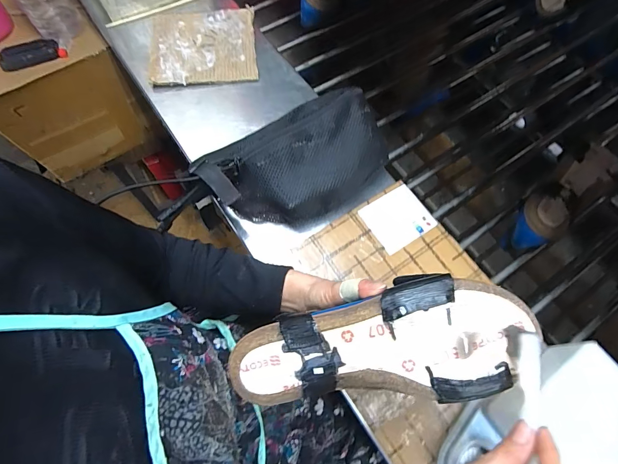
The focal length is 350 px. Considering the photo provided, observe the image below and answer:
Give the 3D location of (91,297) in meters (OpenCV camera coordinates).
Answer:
(-0.136, 0.041, 0.224)

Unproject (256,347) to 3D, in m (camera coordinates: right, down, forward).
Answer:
(-0.043, 0.096, 0.290)

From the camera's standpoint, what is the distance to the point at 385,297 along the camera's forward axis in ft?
0.859

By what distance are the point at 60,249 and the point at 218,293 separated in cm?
18.1

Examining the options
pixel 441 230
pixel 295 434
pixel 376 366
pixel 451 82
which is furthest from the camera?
pixel 451 82

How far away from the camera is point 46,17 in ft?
2.423

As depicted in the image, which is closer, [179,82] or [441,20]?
[179,82]

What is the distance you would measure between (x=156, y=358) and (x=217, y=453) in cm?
8.2

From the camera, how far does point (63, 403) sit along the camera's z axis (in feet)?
0.571

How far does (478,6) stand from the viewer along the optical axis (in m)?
0.753

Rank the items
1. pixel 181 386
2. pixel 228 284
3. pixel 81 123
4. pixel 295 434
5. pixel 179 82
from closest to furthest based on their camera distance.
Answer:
1. pixel 181 386
2. pixel 228 284
3. pixel 295 434
4. pixel 179 82
5. pixel 81 123

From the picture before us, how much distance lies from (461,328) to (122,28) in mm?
783

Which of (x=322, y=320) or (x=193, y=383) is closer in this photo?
(x=193, y=383)

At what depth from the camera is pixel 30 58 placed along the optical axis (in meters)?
0.724

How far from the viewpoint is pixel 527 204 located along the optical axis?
487 mm

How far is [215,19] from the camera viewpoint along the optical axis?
0.647 meters

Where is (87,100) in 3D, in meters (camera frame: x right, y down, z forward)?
(-0.509, -0.303, 0.824)

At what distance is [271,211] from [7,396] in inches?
12.98

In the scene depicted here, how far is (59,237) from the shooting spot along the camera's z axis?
0.226 m

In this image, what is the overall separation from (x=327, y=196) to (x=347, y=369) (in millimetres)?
233

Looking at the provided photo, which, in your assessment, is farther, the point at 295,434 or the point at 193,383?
the point at 295,434

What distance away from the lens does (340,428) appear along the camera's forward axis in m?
0.464

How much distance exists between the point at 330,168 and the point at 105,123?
724 mm
